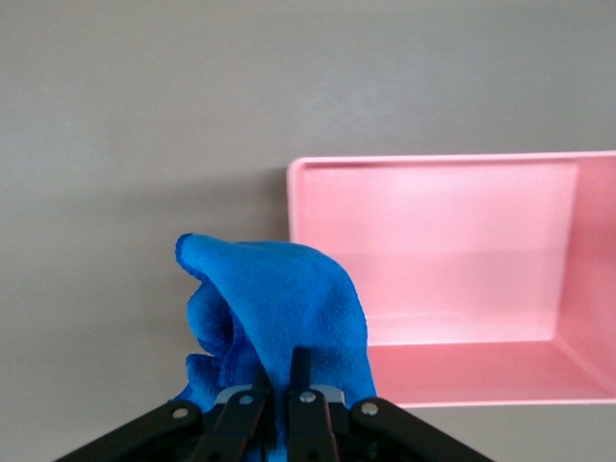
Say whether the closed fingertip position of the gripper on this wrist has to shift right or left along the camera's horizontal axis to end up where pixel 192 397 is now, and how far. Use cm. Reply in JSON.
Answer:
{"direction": "left", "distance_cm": 3.9}

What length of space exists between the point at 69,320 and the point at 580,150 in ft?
2.039

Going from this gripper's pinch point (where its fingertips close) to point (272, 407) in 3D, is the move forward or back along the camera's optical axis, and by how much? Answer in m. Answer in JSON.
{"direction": "back", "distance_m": 0.036}

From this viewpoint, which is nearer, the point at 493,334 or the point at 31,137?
the point at 31,137

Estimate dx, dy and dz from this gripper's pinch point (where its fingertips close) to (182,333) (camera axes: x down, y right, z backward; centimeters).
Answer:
(6.4, -14.5, -29.0)

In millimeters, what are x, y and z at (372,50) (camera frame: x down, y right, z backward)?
(-185, 64, -377)

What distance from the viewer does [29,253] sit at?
1.407ft

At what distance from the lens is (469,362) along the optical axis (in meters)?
0.422

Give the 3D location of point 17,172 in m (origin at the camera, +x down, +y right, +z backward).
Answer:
(-0.066, -0.322, -0.406)

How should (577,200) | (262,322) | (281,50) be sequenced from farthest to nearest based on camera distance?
(577,200) → (281,50) → (262,322)

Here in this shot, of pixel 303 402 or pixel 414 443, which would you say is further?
pixel 303 402

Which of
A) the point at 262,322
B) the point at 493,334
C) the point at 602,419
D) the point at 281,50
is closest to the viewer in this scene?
the point at 262,322

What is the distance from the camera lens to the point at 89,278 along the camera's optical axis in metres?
0.436

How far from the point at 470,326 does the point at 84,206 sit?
0.472 m

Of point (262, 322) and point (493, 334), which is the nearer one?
point (262, 322)

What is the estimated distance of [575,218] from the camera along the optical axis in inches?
16.13

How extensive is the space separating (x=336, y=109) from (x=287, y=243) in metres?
0.264

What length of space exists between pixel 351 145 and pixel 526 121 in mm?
188

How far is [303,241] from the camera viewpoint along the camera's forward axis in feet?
1.368

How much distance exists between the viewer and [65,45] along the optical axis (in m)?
0.376

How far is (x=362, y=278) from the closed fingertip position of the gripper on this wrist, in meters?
0.278

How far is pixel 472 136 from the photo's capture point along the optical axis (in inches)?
15.64

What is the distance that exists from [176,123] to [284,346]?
1.074 feet

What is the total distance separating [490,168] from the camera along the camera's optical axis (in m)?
0.402

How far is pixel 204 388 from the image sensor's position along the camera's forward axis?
0.153 metres

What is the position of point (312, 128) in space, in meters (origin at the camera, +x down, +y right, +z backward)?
(-0.110, 0.002, -0.395)

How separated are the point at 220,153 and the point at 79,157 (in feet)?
0.509
